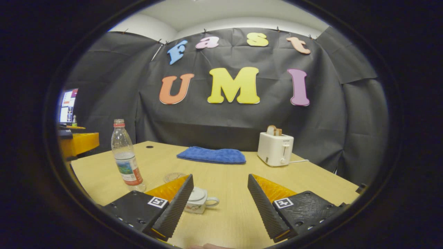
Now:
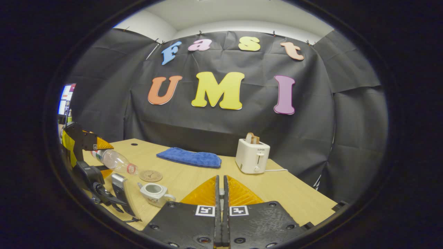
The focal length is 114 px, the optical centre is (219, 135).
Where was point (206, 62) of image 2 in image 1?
[218, 59]
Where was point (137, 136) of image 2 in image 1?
[151, 138]
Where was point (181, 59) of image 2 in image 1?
[190, 57]
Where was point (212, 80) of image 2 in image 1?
[227, 75]
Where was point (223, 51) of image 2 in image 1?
[233, 47]
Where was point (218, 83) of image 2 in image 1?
[233, 78]
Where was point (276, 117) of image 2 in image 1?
[293, 109]
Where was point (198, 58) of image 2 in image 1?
[208, 55]
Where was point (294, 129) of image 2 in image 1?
[311, 120]
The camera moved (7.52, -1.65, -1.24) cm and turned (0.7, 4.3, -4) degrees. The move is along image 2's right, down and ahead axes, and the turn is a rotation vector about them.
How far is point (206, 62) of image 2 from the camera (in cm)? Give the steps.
In image 1: (218, 59)
Lens distortion: too large to triangulate
Depth ≈ 70.9 cm
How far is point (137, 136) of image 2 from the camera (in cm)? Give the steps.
In image 1: (151, 138)
Lens distortion: too large to triangulate
Depth ≈ 85.9 cm
